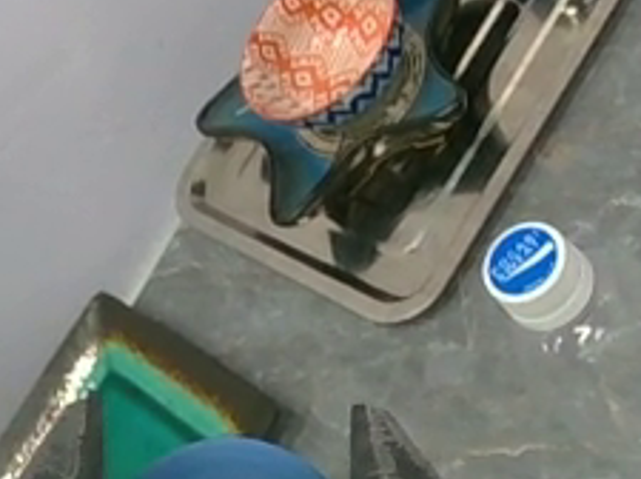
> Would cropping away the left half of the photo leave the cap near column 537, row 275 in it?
yes
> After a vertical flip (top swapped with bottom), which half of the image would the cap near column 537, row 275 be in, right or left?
right
